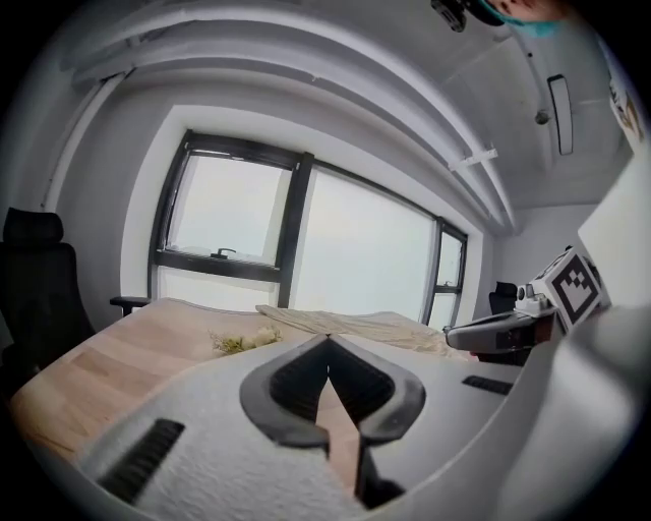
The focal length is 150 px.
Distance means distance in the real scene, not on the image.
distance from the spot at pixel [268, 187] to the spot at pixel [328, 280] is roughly 83.1cm
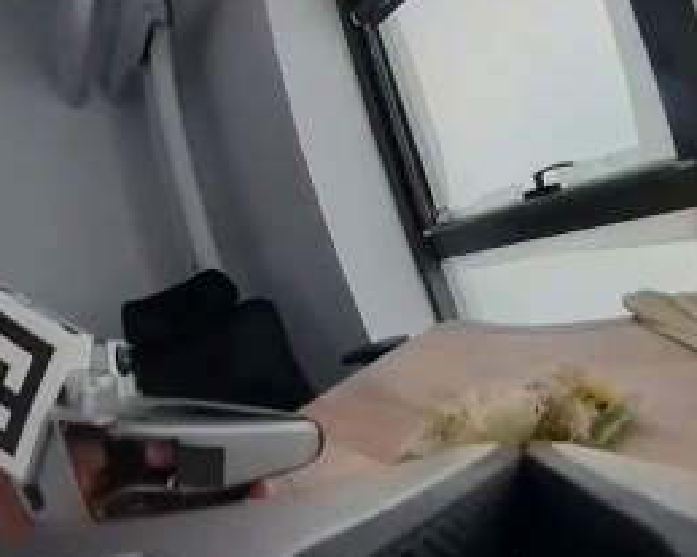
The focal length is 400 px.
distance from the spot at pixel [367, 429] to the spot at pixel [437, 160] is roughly 90.0cm
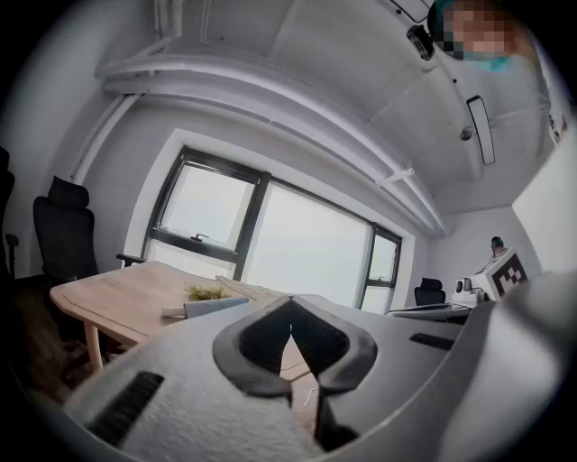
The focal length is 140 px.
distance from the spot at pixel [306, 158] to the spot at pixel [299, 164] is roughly 11.2cm
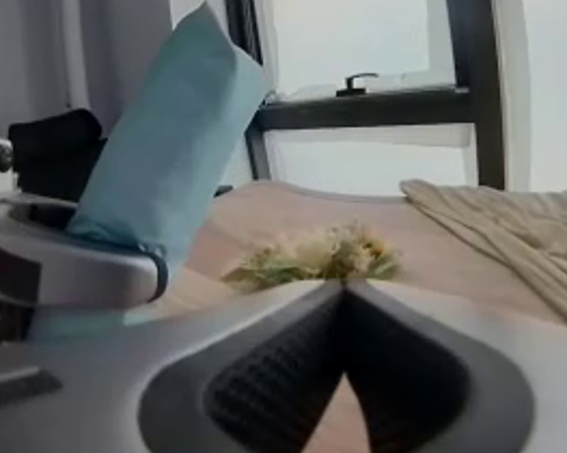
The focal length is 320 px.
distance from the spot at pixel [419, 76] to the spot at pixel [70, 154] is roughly 126.0cm
